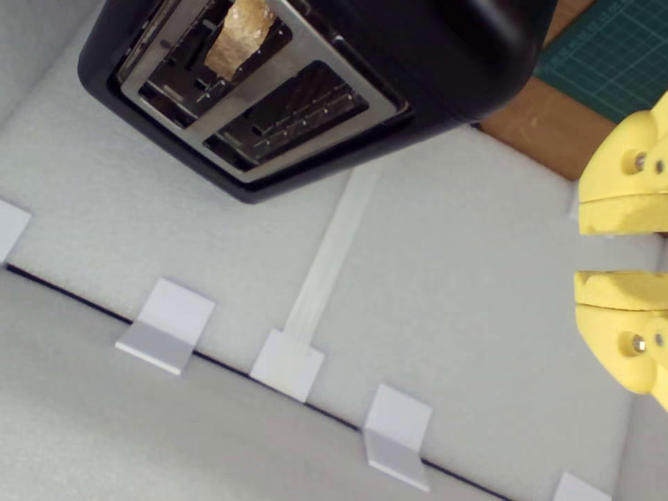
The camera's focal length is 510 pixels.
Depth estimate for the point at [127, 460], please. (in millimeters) Roughly 436 mm.
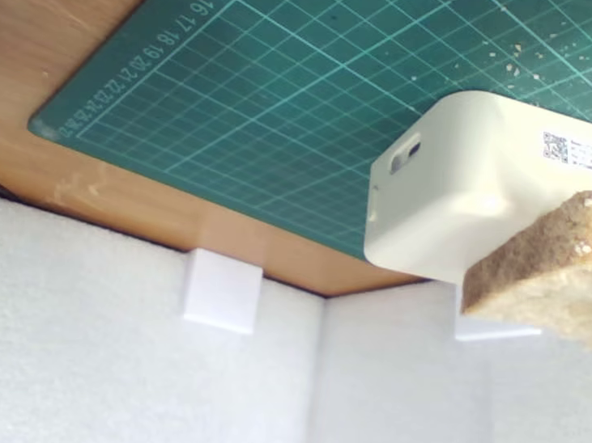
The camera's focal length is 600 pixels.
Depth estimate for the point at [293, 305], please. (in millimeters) Roughly 640 mm.
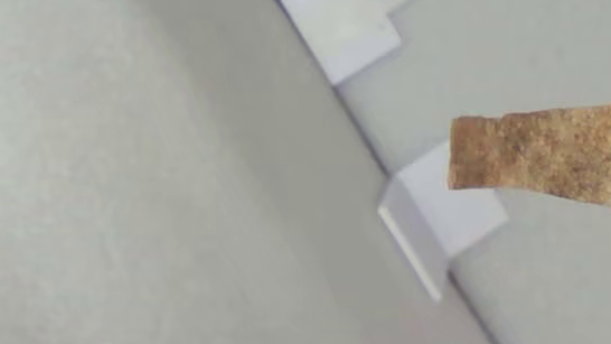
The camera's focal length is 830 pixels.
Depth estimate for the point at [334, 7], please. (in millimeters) Roughly 624 mm.
